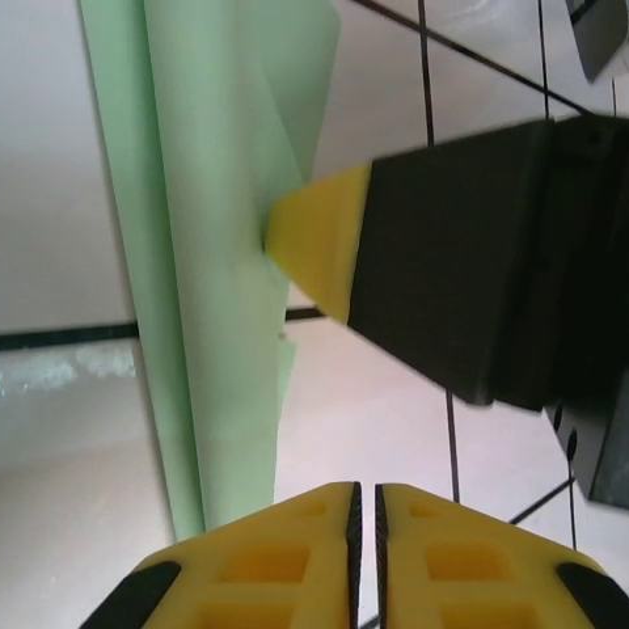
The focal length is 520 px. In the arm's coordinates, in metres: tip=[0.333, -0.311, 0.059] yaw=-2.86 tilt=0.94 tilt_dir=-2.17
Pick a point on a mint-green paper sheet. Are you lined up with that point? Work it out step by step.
Mint-green paper sheet: at (211, 85)
Spot straight below the gripper: (221, 466)
Offset right in the image ~ -0.007 m
Offset up in the image ~ 0.095 m
Image right, in the arm's axes = (cos(yaw), sin(yaw)) = (cos(-2.86), sin(-2.86)) = (-0.961, -0.278)
Image up, in the arm's axes = (-sin(yaw), cos(yaw)) = (0.278, -0.961)
Move = offset right * image right + offset up * image up = -0.007 * (-0.961, -0.278) + 0.095 * (0.278, -0.961) = (0.033, -0.089) m
Goal = tip + move = (0.333, -0.311) + (0.033, -0.089) = (0.366, -0.400) m
Distance to move = sqrt(0.033**2 + (-0.089)**2) = 0.095 m
Lined up (within 0.02 m)? 0.095 >= 0.02, so no
